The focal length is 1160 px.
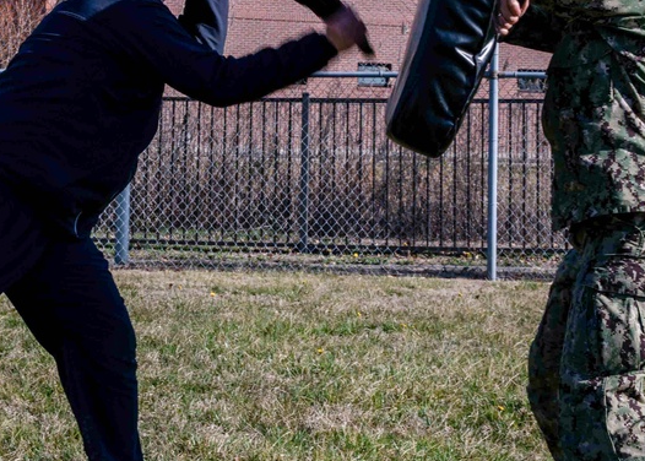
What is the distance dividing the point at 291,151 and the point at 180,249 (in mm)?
1668

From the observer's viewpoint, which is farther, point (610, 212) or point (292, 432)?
point (292, 432)

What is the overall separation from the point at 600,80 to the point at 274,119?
933cm

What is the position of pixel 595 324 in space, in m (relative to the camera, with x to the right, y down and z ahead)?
(0.65, 0.22, 2.80)

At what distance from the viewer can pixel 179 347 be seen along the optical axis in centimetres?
600

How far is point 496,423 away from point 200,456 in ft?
4.04

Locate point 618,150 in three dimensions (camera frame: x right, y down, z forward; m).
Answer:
(0.73, -0.20, 2.88)

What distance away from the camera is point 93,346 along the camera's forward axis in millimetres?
3329

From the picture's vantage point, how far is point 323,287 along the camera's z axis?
342 inches

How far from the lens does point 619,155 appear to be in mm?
2873

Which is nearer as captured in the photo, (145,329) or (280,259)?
(145,329)

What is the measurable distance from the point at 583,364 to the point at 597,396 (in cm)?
8

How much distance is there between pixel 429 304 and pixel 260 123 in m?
4.87

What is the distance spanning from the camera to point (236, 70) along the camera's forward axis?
9.46 ft

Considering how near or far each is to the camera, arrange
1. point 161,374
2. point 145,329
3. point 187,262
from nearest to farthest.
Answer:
1. point 161,374
2. point 145,329
3. point 187,262

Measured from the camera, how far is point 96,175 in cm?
313

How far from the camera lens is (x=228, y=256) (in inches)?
422

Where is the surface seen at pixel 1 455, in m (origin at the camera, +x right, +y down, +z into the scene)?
(-1.11, 0.78, 4.04)

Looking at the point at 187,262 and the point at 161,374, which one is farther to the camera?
the point at 187,262

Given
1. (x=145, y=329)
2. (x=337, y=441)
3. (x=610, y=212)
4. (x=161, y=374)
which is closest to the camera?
(x=610, y=212)

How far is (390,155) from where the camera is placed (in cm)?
1224

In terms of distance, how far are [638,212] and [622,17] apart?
47 cm

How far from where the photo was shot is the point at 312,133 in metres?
11.9
